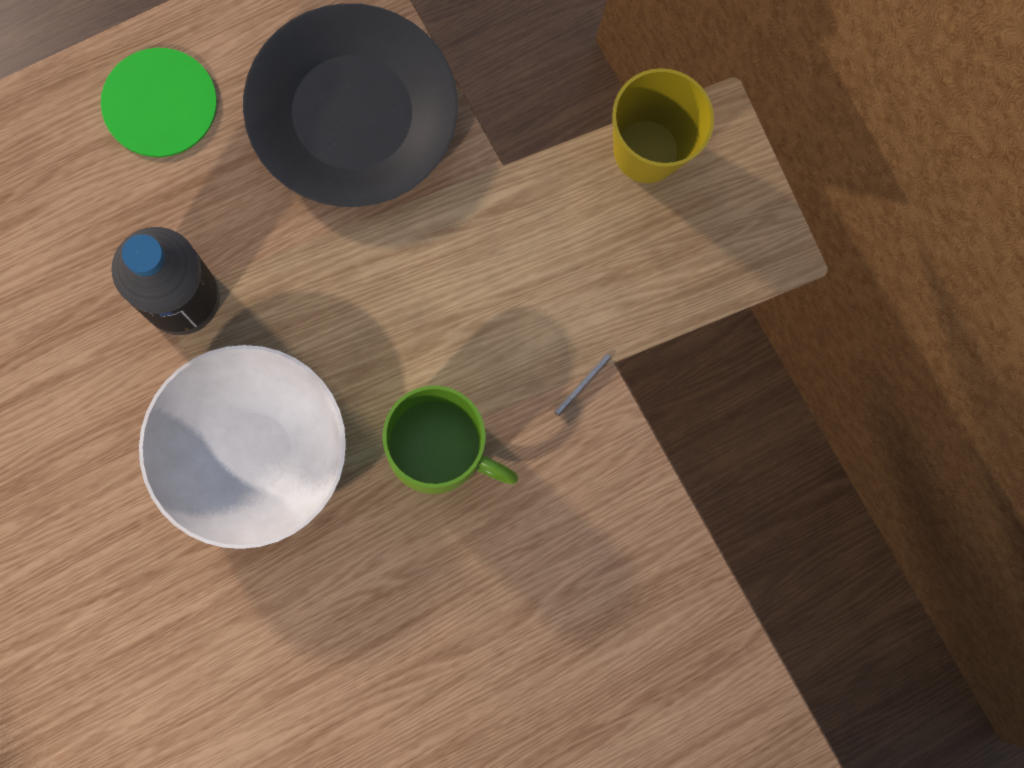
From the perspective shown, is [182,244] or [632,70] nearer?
[182,244]

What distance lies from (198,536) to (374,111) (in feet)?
1.36

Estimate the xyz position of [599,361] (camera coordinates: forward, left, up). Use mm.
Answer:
(1128, -78, 20)

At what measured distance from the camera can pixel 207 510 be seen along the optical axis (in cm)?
107.3

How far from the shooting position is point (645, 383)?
1.82 metres

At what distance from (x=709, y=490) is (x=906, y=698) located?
0.40m

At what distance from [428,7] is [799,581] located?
1003 millimetres

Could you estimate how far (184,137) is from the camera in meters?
1.14

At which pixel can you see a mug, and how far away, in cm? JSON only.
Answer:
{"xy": [438, 441], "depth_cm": 110.8}

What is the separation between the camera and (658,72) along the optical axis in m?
1.09

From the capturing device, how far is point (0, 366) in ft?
3.61

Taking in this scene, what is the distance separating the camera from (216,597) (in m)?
1.08

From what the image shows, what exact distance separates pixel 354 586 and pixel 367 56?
1.582 feet

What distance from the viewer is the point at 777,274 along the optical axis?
1154 mm

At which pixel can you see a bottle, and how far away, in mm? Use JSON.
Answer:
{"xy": [165, 280], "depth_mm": 992}

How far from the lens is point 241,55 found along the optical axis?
1.16m

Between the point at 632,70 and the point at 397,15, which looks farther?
the point at 632,70

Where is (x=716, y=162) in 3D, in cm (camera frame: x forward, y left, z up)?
(116.8, -19.0, 20.6)

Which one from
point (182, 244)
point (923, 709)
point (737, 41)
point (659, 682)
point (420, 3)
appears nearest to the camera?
point (182, 244)
